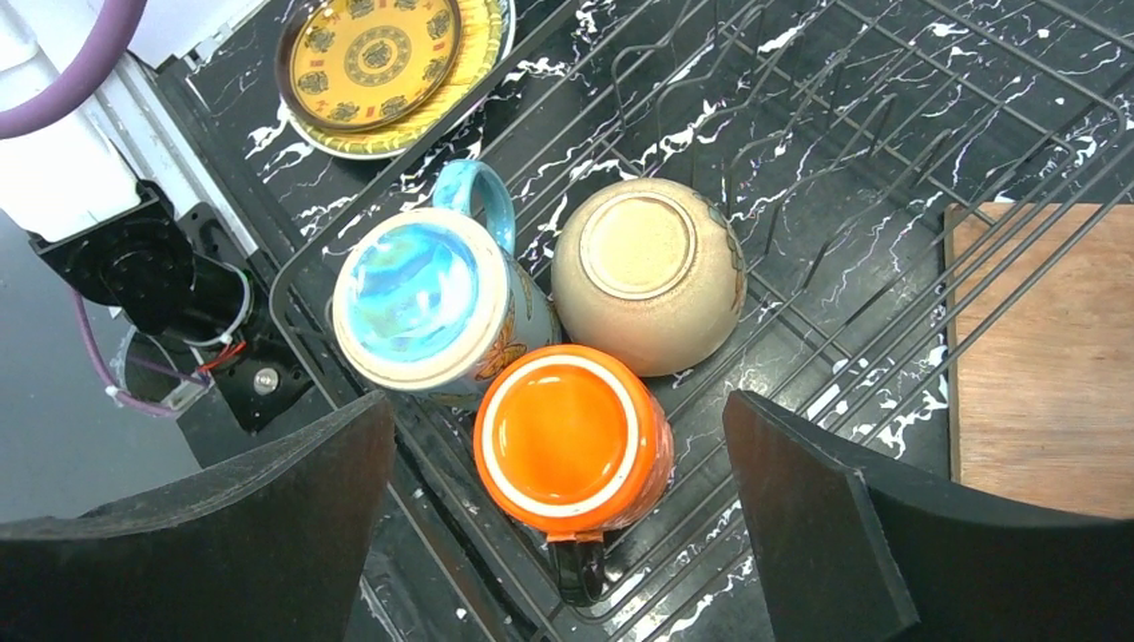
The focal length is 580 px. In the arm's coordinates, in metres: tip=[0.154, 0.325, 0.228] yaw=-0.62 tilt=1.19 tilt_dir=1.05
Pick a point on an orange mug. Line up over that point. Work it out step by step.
Orange mug: pixel (573, 438)
Going straight down, the gripper lands at: (619, 442)
Gap right in the picture: about -0.020 m
Gap up in the picture: about 0.003 m
Picture right, in the arm's axes = (cos(yaw), sin(yaw)) = (cos(-0.62), sin(-0.62)) = (0.814, -0.581)
Picture up, in the arm's axes = (-sin(yaw), cos(yaw)) = (0.581, 0.814)
Move = gap right * picture right + gap up * picture up = -0.020 * (0.814, -0.581) + 0.003 * (0.581, 0.814) = (-0.015, 0.014) m
Goal = tip + move = (0.154, 0.325) + (-0.015, 0.014) = (0.139, 0.339) m
Length of the move = sqrt((-0.015)^2 + 0.014^2) = 0.021 m
Lined up to begin with (within 0.02 m)? 0.021 >= 0.02, so no
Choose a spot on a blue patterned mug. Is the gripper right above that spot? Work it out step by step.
Blue patterned mug: pixel (443, 313)
Going straight down, the gripper lands at: (619, 442)
Gap right in the picture: about -0.069 m
Gap up in the picture: about 0.053 m
Picture right, in the arm's axes = (cos(yaw), sin(yaw)) = (cos(-0.62), sin(-0.62)) = (0.814, -0.581)
Picture up, in the arm's axes = (-sin(yaw), cos(yaw)) = (0.581, 0.814)
Move = gap right * picture right + gap up * picture up = -0.069 * (0.814, -0.581) + 0.053 * (0.581, 0.814) = (-0.025, 0.083) m
Goal = tip + move = (0.154, 0.325) + (-0.025, 0.083) = (0.129, 0.408) m
Length of the move = sqrt((-0.025)^2 + 0.083^2) = 0.087 m
Lined up (within 0.02 m)? 0.087 >= 0.02, so no
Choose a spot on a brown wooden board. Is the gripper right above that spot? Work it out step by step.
Brown wooden board: pixel (1041, 380)
Going straight down, the gripper lands at: (619, 442)
Gap right in the picture: about 0.209 m
Gap up in the picture: about 0.034 m
Picture right, in the arm's axes = (cos(yaw), sin(yaw)) = (cos(-0.62), sin(-0.62)) = (0.814, -0.581)
Picture up, in the arm's axes = (-sin(yaw), cos(yaw)) = (0.581, 0.814)
Move = gap right * picture right + gap up * picture up = 0.209 * (0.814, -0.581) + 0.034 * (0.581, 0.814) = (0.190, -0.094) m
Goal = tip + move = (0.154, 0.325) + (0.190, -0.094) = (0.344, 0.231) m
Length of the move = sqrt(0.190^2 + (-0.094)^2) = 0.212 m
Lined up (within 0.02 m)? 0.212 >= 0.02, so no
